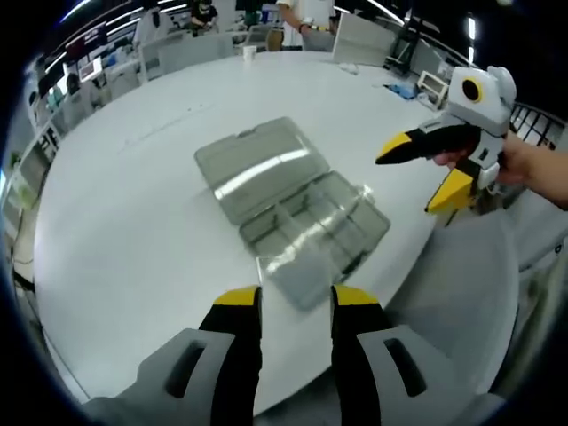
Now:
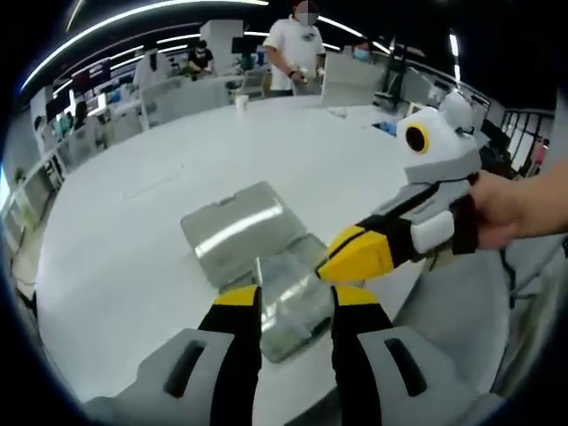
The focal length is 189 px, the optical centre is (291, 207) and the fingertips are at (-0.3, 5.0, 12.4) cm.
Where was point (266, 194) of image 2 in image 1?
[288, 130]
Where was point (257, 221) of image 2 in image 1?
[279, 157]
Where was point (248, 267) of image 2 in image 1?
[271, 203]
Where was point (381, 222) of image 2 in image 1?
[425, 137]
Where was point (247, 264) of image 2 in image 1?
[269, 199]
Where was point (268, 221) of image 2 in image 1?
[290, 158]
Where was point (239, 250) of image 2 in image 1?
[260, 185]
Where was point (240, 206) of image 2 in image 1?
[260, 140]
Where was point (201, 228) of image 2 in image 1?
[217, 161]
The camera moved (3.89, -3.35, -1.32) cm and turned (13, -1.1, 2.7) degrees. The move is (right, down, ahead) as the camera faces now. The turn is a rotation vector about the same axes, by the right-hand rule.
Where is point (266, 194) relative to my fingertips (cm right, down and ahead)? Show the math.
In image 1: (288, 130)
Lens distortion: small
With the camera's turn undone = (288, 130) rotated by (-13, 1.1, -2.7) degrees = (289, 177)
Shift in x = 289 − 266 = 23 px
Pixels from centre = 289 − 291 = -2 px
Depth = (focal length × move right − pixels from centre × move ahead) / shift = (189 × 3.89 − (-2) × (-1.32)) / 23 = (735.21 − 2.64) / 23 = 732.57 / 23 = 31.9 cm
Right of the camera = (x − centre x) × depth / focal length = (266 − 291) × 31.9 / 189 = -4.2 cm
Down from the camera = (y − centre y) × depth / focal length = (194 − 207) × 31.9 / 189 = -2.2 cm
From the fingertips = (right, down, depth) − fingertips = (-4.2, -2.2, 31.9) − (-0.3, 5.0, 12.4) = (-3.9, -7.2, 19.5) cm
Between the fingers? no
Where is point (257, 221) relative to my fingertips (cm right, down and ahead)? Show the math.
In image 1: (279, 157)
Lens distortion: small
With the camera's turn undone = (279, 157) rotated by (-13, 1.1, -2.7) degrees = (282, 202)
Shift in x = 282 − 257 = 25 px
Pixels from centre = 282 − 291 = -9 px
Depth = (focal length × move right − pixels from centre × move ahead) / shift = (189 × 3.89 − (-9) × (-1.32)) / 25 = (735.21 − 11.88) / 25 = 723.33 / 25 = 28.9 cm
Right of the camera = (x − centre x) × depth / focal length = (257 − 291) × 28.9 / 189 = -5.2 cm
Down from the camera = (y − centre y) × depth / focal length = (221 − 207) × 28.9 / 189 = 2.1 cm
From the fingertips = (right, down, depth) − fingertips = (-5.2, 2.1, 28.9) − (-0.3, 5.0, 12.4) = (-4.9, -2.9, 16.5) cm
Between the fingers? no
